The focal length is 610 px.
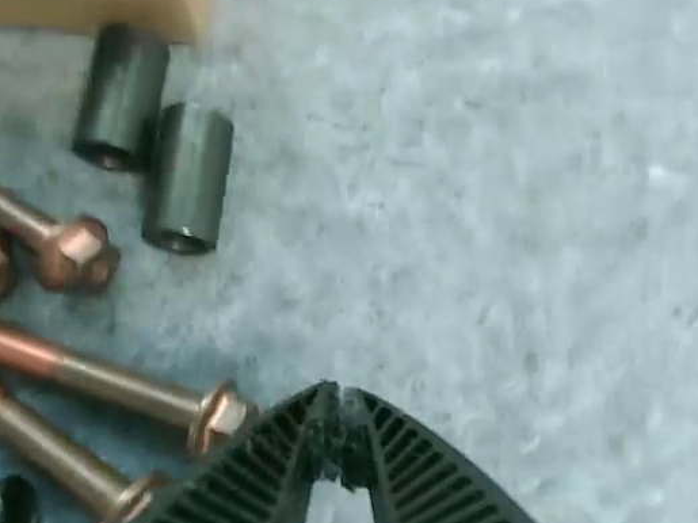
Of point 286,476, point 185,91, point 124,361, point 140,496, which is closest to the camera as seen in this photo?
point 286,476

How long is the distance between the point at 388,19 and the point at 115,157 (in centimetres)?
8.6

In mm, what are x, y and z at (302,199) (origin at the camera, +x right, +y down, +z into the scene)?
(-12, -16, 165)

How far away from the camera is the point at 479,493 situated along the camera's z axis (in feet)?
0.304

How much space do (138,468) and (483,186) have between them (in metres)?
0.112

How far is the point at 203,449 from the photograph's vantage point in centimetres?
13.2

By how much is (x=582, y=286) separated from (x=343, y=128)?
7.8cm

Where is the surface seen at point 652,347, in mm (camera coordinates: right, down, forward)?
(78, 22, 154)

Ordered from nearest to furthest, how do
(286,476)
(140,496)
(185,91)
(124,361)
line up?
(286,476) → (140,496) → (124,361) → (185,91)

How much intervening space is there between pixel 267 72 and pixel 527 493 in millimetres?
131

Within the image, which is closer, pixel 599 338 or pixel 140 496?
pixel 140 496

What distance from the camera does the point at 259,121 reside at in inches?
6.75

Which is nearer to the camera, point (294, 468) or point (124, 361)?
point (294, 468)

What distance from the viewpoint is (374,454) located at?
104 mm

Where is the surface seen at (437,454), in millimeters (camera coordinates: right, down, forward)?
(15, 33, 102)

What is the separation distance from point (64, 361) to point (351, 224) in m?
0.076

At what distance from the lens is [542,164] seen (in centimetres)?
16.8

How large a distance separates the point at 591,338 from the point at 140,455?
0.378 ft

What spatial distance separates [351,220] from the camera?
16.3cm

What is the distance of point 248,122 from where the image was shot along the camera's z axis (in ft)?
0.562

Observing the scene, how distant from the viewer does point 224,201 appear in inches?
6.48

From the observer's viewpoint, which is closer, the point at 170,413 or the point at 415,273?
the point at 170,413

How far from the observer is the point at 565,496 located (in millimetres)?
144
